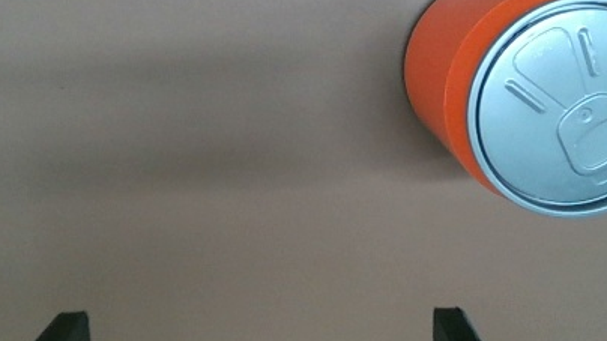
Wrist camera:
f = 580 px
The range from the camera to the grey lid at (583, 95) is 416 mm.
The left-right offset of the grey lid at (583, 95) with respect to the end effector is 216 mm to the right.
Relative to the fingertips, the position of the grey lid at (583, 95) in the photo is higher.
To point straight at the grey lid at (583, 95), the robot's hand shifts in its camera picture up.
